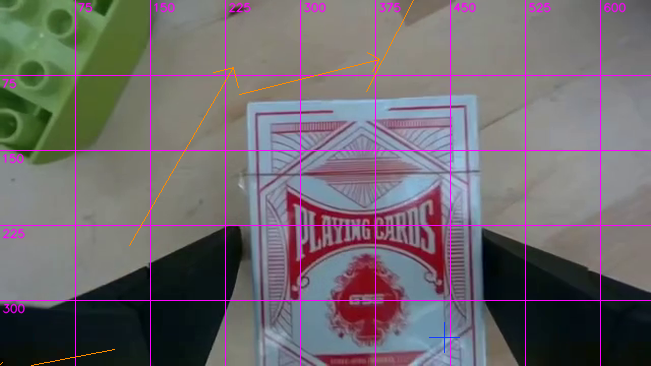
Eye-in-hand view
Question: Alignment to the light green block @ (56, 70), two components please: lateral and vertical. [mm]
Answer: left: 86 millimeters, up: 54 millimeters

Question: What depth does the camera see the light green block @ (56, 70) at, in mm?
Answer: 92 millimeters

